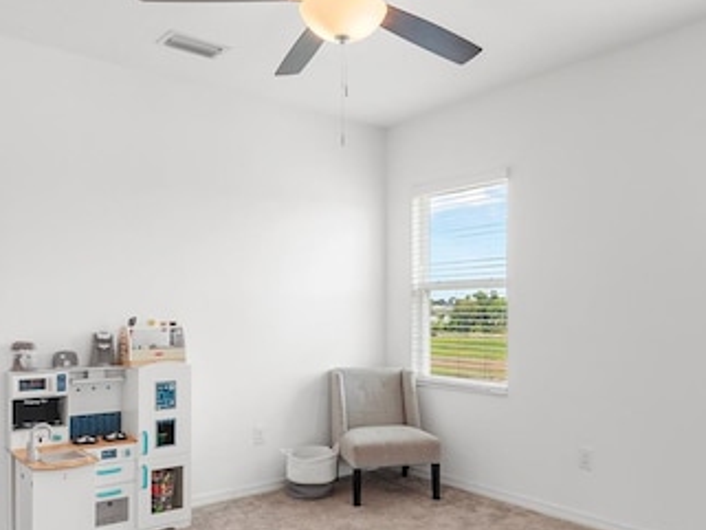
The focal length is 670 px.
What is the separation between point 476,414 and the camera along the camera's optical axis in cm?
460

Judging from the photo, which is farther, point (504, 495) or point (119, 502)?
point (504, 495)

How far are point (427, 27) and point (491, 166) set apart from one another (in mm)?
2066

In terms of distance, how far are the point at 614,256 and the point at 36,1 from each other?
10.8 ft

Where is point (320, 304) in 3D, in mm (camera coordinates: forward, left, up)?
(4966, 246, -301)

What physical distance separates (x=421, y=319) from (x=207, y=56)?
95.4 inches

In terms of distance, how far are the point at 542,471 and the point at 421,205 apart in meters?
2.13

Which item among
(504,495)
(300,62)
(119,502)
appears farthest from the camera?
(504,495)

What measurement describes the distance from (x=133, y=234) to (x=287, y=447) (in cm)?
183

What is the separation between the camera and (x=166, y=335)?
161 inches

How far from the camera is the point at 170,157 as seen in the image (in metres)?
4.30

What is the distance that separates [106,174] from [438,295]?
246cm

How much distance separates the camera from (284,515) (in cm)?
405

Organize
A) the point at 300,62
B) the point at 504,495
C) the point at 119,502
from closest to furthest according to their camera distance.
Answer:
1. the point at 300,62
2. the point at 119,502
3. the point at 504,495

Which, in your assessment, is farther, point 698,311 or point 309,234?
point 309,234

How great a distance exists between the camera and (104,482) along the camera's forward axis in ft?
11.8

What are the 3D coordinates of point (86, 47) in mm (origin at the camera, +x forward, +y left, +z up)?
(3855, 1503, 1221)

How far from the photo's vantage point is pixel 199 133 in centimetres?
443

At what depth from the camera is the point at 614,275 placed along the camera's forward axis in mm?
3838

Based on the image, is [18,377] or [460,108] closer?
[18,377]

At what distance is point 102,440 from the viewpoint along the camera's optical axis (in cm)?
370

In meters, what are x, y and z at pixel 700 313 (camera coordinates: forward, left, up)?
(3.46, -1.79, -0.25)

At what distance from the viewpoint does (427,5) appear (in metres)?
3.30
